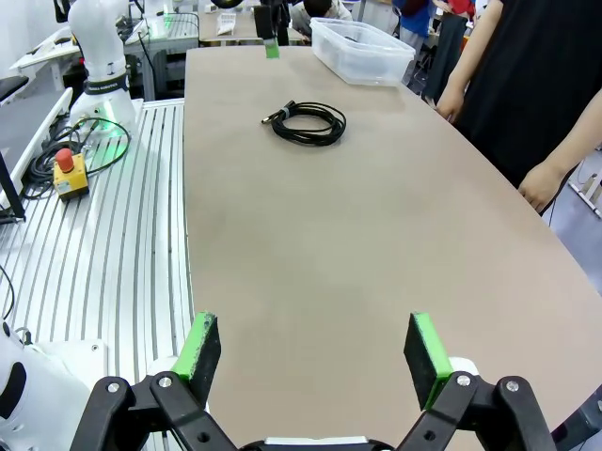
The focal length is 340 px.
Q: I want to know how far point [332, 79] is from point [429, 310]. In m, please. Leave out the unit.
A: 0.686
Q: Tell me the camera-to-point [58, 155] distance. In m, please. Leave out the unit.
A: 0.562
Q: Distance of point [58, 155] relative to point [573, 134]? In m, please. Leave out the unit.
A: 1.109
